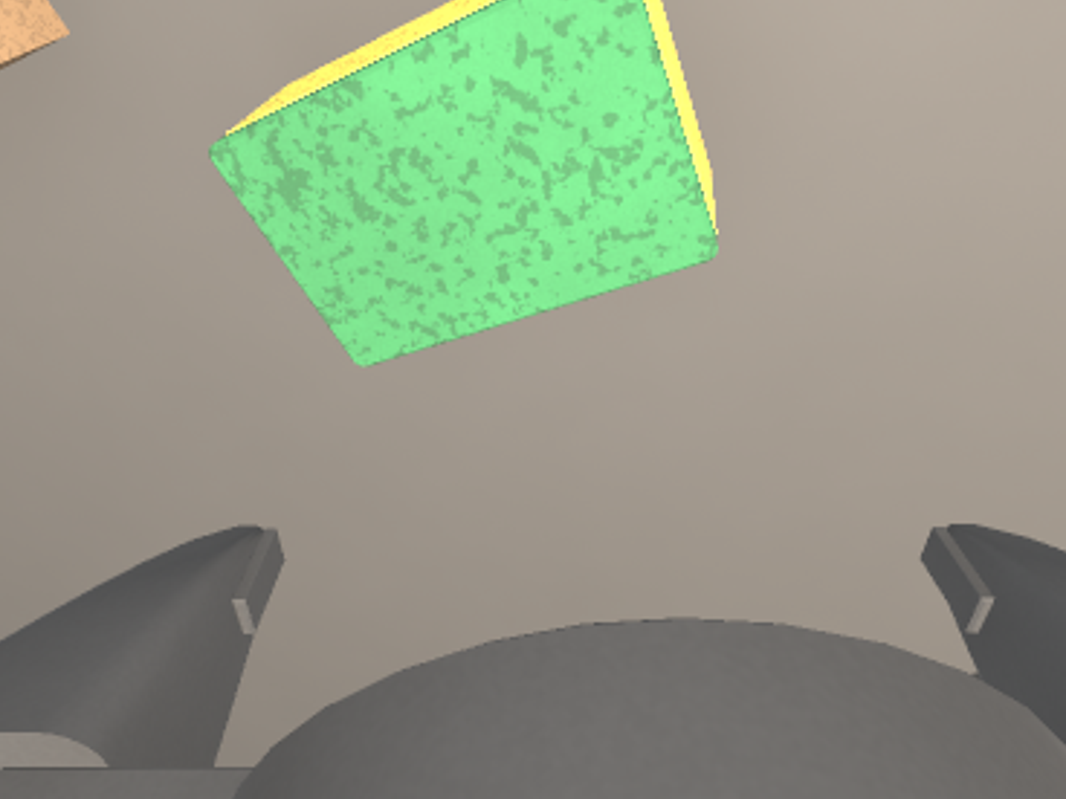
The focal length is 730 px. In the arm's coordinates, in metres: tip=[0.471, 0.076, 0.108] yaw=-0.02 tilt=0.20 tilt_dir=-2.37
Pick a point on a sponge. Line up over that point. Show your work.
Sponge: at (485, 157)
Spot straight below the gripper: (629, 242)
Gap right in the image: about -0.028 m
Gap up in the image: about 0.036 m
Image right, in the arm's axes = (cos(yaw), sin(yaw)) = (cos(-0.02), sin(-0.02)) = (1.000, -0.020)
Image up, in the arm's axes = (-sin(yaw), cos(yaw)) = (0.020, 1.000)
Move = gap right * image right + gap up * image up = -0.028 * (1.000, -0.020) + 0.036 * (0.020, 1.000) = (-0.027, 0.037) m
Target = tip + move = (0.471, 0.076) + (-0.027, 0.037) = (0.444, 0.113) m
Length of the move = sqrt((-0.027)^2 + 0.037^2) = 0.046 m
Lined up to begin with (within 0.02 m)? 0.046 >= 0.02, so no
